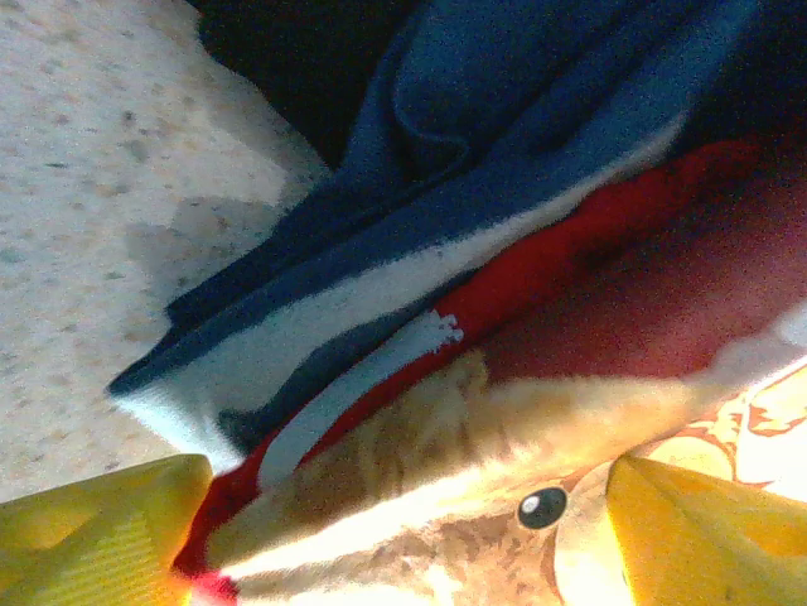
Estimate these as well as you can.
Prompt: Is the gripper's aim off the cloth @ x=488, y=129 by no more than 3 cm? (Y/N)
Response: N.

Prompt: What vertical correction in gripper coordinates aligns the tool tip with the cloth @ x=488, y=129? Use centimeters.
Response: 6 cm up.

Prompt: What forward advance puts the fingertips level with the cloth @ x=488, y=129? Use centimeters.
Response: 3 cm.

